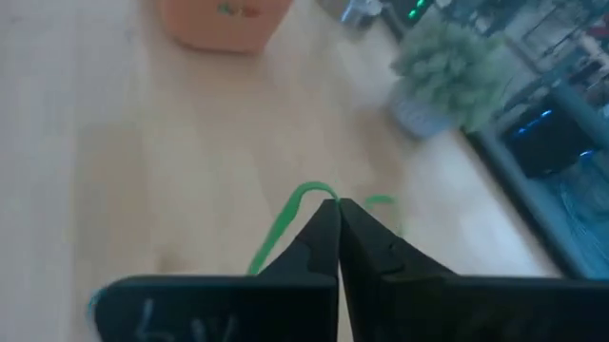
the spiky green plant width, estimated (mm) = 98
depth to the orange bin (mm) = 322
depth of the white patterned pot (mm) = 404
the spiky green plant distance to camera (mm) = 355
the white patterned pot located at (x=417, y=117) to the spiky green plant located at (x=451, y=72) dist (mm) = 69
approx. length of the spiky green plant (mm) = 140
